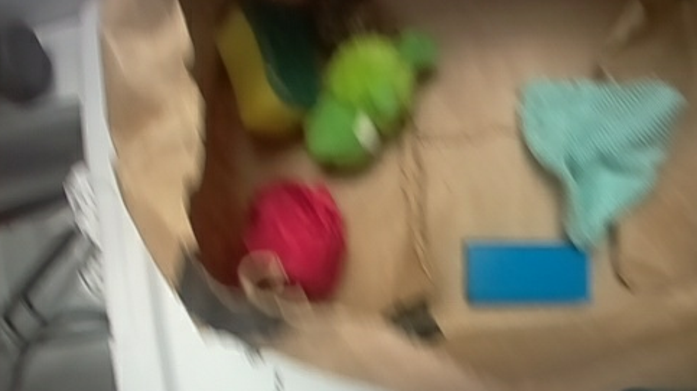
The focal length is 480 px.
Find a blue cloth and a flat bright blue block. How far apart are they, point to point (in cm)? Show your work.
Blue cloth: pixel (599, 142), depth ≈ 22.5 cm
Flat bright blue block: pixel (528, 271), depth ≈ 23.7 cm
Difference across the image ≈ 7.0 cm
Depth difference = 23.7 − 22.5 = 1.2 cm
Straight-line distance = √(difference across the image² + depth difference²) = √(7.0² + 1.2²) = 7.1 cm
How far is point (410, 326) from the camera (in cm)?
23.6
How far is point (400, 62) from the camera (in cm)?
22.3
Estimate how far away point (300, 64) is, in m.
0.220
